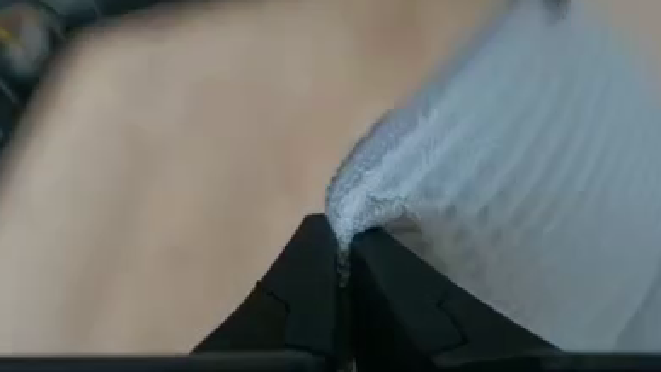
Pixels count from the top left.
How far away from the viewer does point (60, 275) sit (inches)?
13.2 inches

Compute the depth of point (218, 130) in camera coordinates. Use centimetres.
36.7 centimetres

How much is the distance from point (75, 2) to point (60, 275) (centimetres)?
31.9 centimetres

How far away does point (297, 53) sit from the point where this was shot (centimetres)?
38.6 centimetres

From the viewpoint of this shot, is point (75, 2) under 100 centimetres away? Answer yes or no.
yes

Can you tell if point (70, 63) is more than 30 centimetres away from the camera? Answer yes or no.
yes

